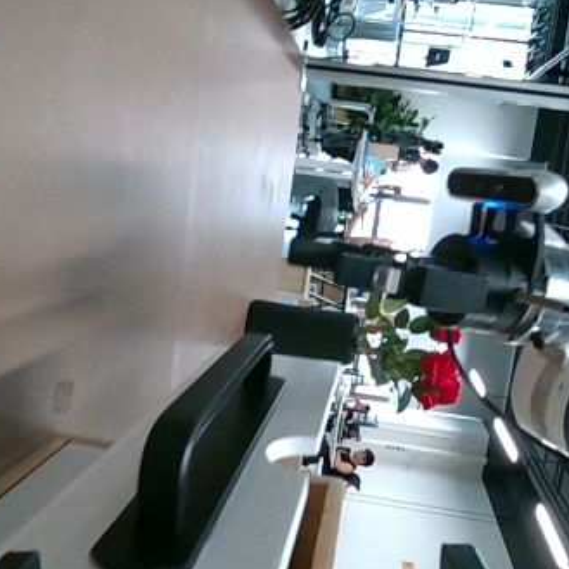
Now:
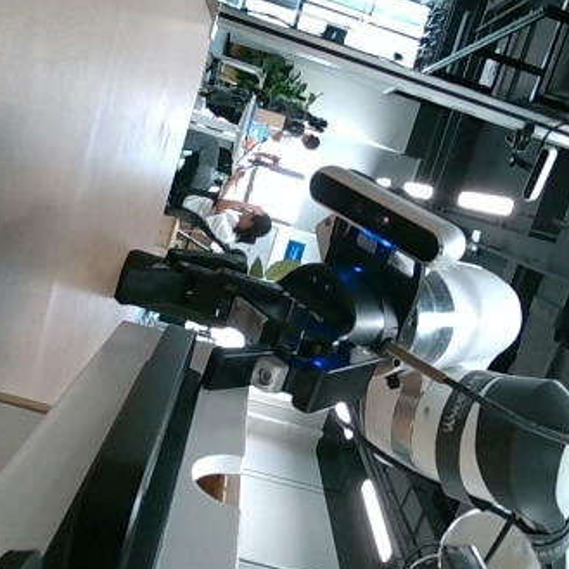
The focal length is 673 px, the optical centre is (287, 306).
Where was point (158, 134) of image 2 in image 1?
[261, 189]
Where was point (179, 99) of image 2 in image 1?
[277, 153]
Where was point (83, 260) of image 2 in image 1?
[203, 317]
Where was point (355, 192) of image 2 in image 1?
moved
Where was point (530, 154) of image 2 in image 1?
out of view
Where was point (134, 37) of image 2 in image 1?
[218, 107]
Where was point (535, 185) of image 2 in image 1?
out of view
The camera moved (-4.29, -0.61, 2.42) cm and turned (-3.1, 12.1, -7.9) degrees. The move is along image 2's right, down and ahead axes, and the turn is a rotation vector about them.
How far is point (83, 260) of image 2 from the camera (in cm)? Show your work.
Same point in image 1: (203, 317)
Lens distortion: small
Corrected for the turn = (203, 317) rotated by (3.1, -12.1, 7.9) degrees = (55, 258)
Disparity in x = 55 - 83 = -28 px
Pixels from centre = 55 - 287 = -232 px
Depth = (focal length × move right - pixels from centre × move ahead) / disparity = (673 × (-4.29) - (-232) × 2.42) / (-28) = (-2887.17 - (-561.44)) / (-28) = -2325.73 / (-28) = 83.1 cm
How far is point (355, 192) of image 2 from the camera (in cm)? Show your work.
Same point in image 1: it moved, so can't triangulate
Depth by eye ≈ 44.4 cm
